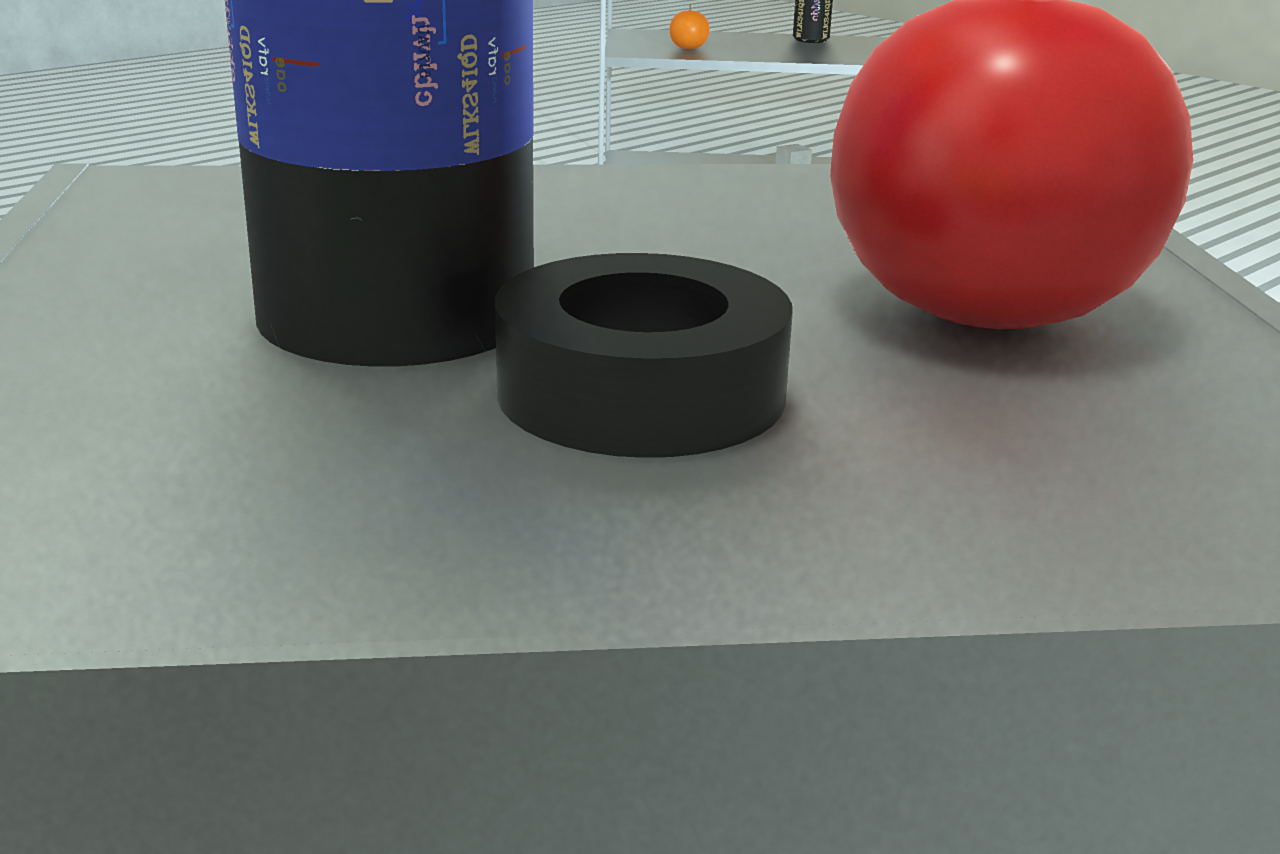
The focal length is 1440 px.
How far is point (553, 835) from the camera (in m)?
0.213
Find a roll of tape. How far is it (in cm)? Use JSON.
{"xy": [642, 372], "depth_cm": 24.7}
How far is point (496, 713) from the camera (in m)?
0.203
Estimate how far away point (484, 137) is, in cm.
27.7
